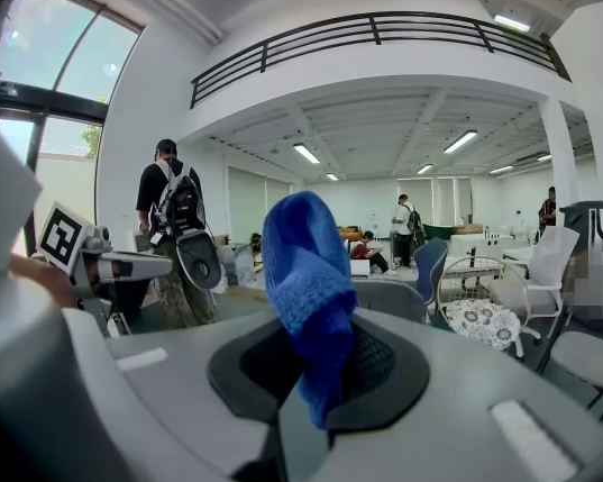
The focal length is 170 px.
- Give me the depth of pixel (376, 303). (Unit: feet)
- 2.0 ft
- Give me the depth of pixel (350, 75). (Unit: feet)
- 3.9 ft
- Give me the depth of pixel (255, 135). (Unit: feet)
- 9.8 ft
- Give me the depth of pixel (345, 84). (Unit: feet)
- 4.2 ft
- Give me the depth of pixel (375, 98). (Unit: feet)
- 5.7 ft
- Give me the depth of pixel (252, 203). (Unit: feet)
- 15.2 ft
- Please report the distance between the lens and pixel (410, 251). (Unit: feet)
- 11.8 ft
